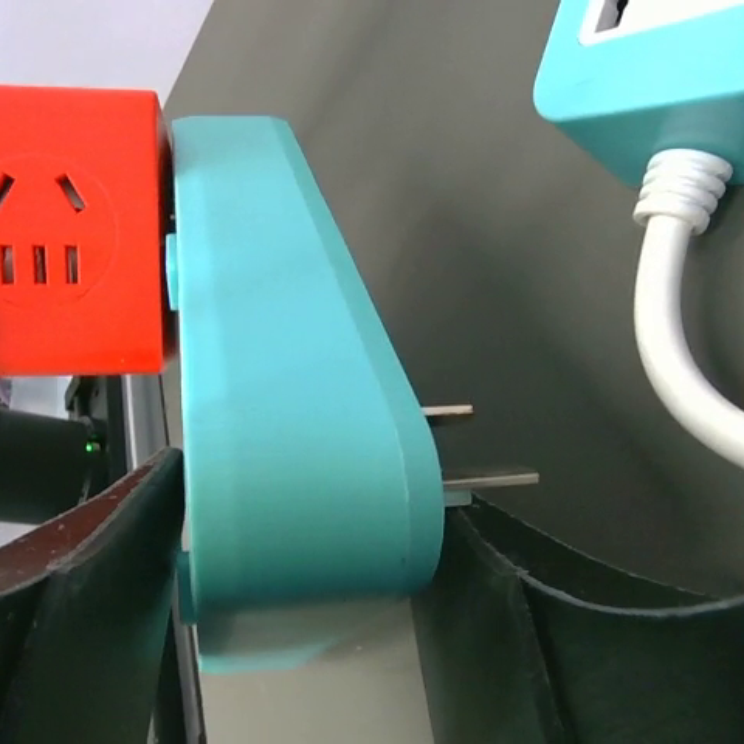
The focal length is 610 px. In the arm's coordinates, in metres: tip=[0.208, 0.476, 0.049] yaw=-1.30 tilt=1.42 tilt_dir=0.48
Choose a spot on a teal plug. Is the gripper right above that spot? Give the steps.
Teal plug: at (704, 78)
Spot straight below the gripper: (395, 483)
Error right in the picture: about 0.103 m
Error up in the picture: about 0.033 m
Picture right, in the arm's axes = (cos(yaw), sin(yaw)) = (cos(-1.30), sin(-1.30)) = (0.267, -0.964)
Picture up, in the arm's axes = (-sin(yaw), cos(yaw)) = (0.964, 0.267)
Move = error right * picture right + error up * picture up = 0.103 * (0.267, -0.964) + 0.033 * (0.964, 0.267) = (0.059, -0.090) m
New position = tip + move = (0.208, 0.476) + (0.059, -0.090) = (0.267, 0.386) m
Distance to move = sqrt(0.059^2 + (-0.090)^2) = 0.108 m
Lined up (within 0.02 m)? 0.108 >= 0.02, so no
